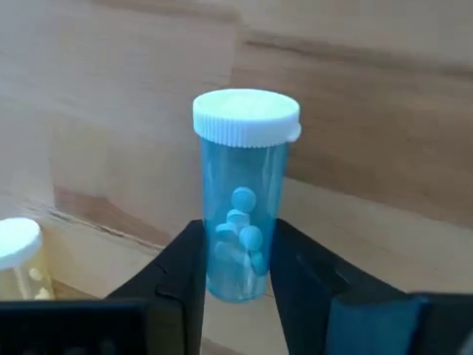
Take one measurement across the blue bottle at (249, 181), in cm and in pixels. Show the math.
True size ≈ 6.3 cm
Edges: (245, 89), (255, 298)
Apparent size = √((255 - 245)² + (298 - 89)²) = 209 px
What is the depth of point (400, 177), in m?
0.09
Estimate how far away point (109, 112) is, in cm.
11.2
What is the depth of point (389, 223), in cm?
10.0
